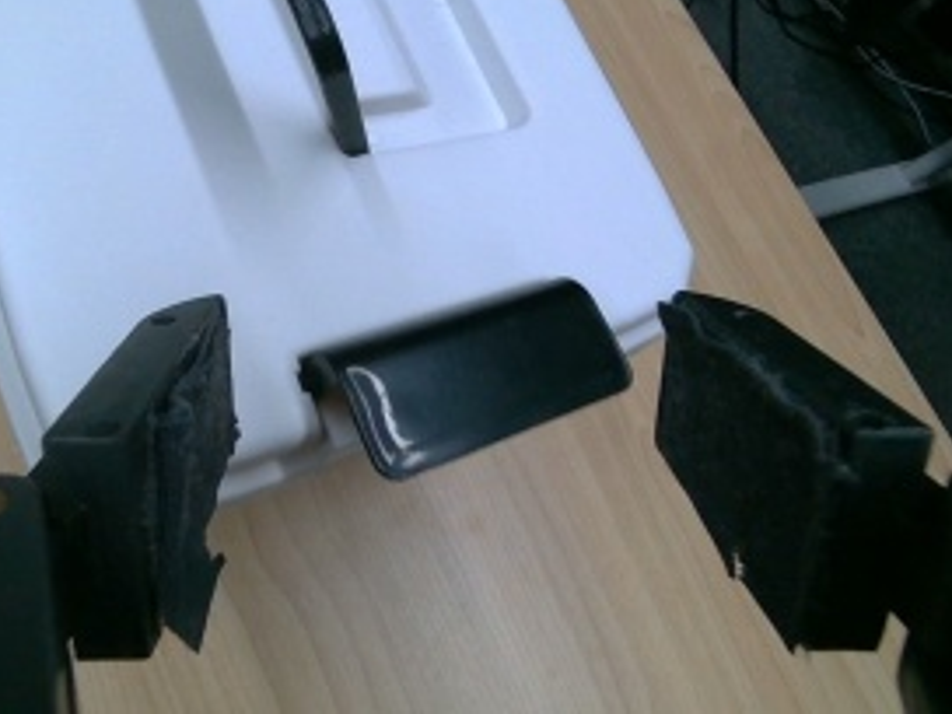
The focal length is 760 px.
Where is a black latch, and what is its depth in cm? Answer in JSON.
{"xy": [467, 383], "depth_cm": 15.8}
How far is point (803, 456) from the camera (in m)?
0.07
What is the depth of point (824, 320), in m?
0.41
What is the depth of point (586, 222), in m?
0.20
